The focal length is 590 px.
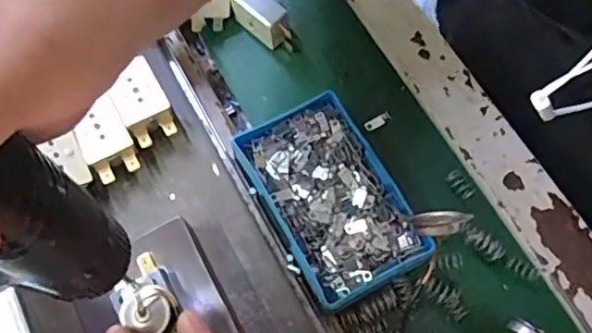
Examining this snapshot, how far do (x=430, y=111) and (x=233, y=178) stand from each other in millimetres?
133

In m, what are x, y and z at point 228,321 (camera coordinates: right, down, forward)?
(-0.033, 0.075, 0.283)

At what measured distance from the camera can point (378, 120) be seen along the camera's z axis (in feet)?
1.23

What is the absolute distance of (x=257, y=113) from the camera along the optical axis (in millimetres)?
384

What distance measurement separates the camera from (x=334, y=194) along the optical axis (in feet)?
1.13

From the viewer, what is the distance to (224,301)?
289 mm

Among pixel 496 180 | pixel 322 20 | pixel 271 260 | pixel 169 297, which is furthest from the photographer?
pixel 322 20

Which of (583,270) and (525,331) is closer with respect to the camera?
(525,331)

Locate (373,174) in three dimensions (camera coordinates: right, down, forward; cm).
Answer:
(4.5, 0.5, 34.3)

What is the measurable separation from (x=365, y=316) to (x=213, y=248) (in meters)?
0.09

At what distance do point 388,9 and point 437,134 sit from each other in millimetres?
97

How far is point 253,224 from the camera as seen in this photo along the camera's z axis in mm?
327

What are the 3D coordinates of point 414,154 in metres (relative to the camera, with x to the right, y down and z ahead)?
(0.074, -0.007, 0.365)

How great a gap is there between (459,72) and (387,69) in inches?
1.83

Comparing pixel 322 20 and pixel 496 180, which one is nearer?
pixel 496 180

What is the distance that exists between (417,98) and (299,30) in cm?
9.1

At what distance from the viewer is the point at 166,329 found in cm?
26.9

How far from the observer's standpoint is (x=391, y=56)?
389mm

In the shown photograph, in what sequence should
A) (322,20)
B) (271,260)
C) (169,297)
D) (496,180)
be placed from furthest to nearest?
(322,20)
(496,180)
(271,260)
(169,297)

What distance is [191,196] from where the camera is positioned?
332 mm

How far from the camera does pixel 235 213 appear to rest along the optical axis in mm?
328

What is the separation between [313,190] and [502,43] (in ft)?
0.54

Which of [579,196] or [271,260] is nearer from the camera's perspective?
[271,260]
